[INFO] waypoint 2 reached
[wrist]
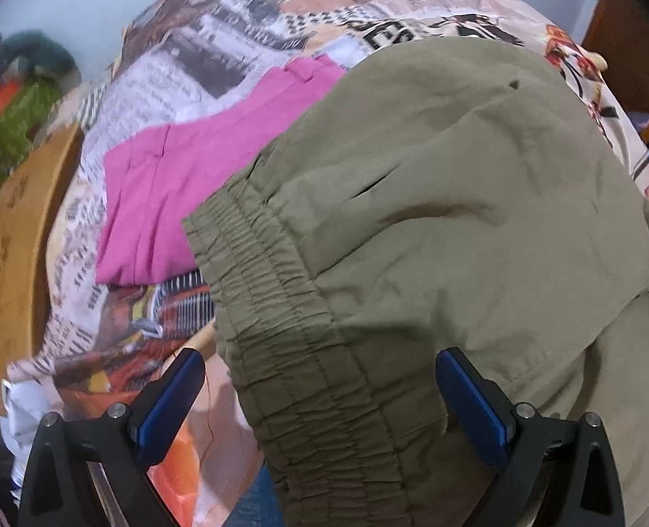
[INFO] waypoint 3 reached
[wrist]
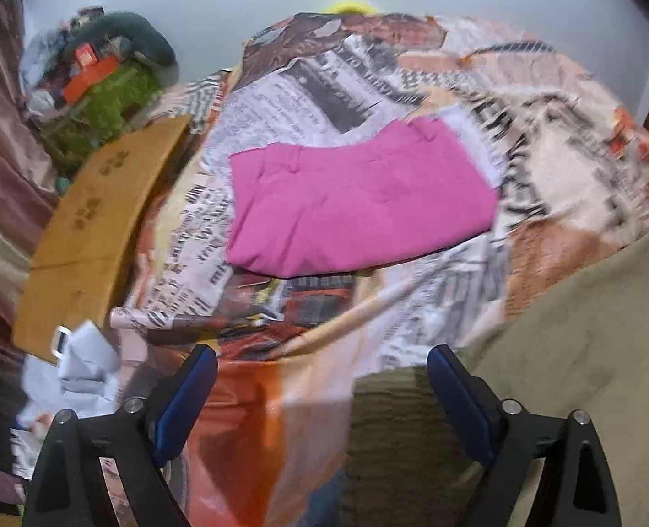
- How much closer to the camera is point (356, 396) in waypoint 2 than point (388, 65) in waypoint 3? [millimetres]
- 269 millimeters
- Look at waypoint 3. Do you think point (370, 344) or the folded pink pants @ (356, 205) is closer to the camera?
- point (370, 344)
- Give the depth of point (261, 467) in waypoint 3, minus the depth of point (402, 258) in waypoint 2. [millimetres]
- 41 millimeters
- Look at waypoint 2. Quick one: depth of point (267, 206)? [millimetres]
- 134 millimeters
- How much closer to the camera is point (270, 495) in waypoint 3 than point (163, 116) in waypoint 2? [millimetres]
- 118 millimeters
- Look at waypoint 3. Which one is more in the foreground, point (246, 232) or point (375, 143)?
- point (246, 232)
